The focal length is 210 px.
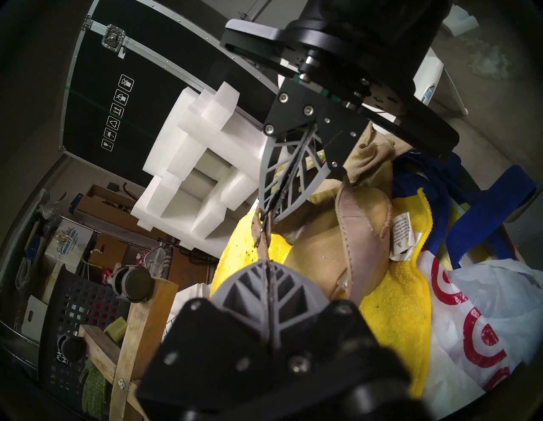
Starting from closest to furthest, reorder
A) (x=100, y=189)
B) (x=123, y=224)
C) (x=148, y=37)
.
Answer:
(x=148, y=37) < (x=123, y=224) < (x=100, y=189)

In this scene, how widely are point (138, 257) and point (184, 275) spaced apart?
62.0 cm

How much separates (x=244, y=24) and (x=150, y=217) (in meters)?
1.10

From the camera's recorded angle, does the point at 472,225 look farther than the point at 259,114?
No

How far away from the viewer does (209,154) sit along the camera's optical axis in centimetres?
103.0

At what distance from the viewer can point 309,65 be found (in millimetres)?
90

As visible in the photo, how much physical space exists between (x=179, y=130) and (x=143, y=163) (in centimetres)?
52.4

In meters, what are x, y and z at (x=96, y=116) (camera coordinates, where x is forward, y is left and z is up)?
(0.945, 0.937, 0.495)

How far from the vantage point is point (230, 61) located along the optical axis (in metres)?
0.83

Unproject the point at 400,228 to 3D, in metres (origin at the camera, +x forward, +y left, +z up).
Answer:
(0.152, -0.101, -0.015)

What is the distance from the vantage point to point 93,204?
2.17 metres

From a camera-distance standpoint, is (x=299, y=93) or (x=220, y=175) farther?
(x=220, y=175)

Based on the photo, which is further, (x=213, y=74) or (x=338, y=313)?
(x=213, y=74)

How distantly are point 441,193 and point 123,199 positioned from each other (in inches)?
122.92

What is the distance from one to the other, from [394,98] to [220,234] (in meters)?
1.17

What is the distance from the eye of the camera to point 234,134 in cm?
77.3

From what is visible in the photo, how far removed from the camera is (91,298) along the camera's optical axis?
0.50 metres

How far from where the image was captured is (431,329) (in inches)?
4.53

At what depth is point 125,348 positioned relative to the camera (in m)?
0.25

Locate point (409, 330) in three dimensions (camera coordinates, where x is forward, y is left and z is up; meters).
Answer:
(0.121, -0.093, -0.082)

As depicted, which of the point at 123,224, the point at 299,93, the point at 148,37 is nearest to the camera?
the point at 299,93

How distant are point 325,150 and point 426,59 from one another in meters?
1.03

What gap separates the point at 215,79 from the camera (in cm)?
87.9
